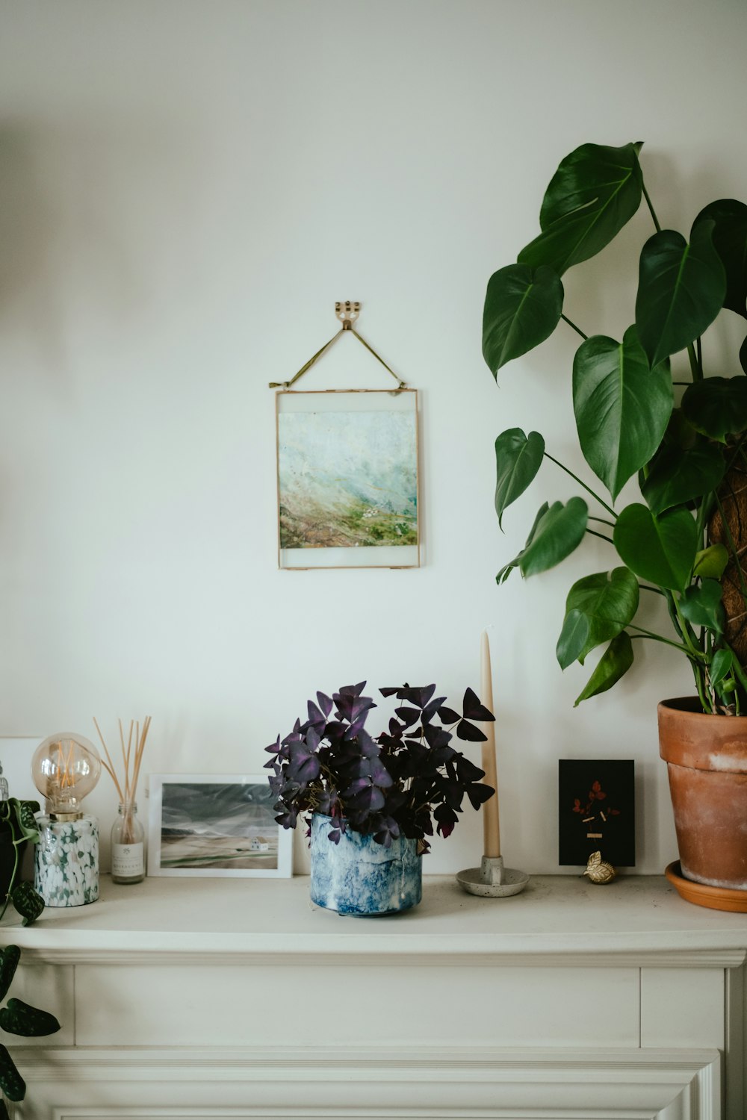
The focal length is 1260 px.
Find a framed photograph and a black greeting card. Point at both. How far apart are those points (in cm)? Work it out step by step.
Framed photograph: at (347, 478), depth ≈ 162.6 cm
Black greeting card: at (596, 811), depth ≈ 157.3 cm
Difference in the image plane ≈ 52.2 cm
Depth difference = 162.6 − 157.3 = 5.3 cm
Total distance = √(difference in the image plane² + depth difference²) = √(52.2² + 5.3²) = 52.5 cm
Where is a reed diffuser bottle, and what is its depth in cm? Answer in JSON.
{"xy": [128, 806], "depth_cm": 158.7}
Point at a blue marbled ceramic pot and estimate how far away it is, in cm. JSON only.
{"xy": [363, 873], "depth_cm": 143.3}
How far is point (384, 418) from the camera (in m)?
1.623
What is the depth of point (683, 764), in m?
1.471
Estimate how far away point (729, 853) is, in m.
1.451
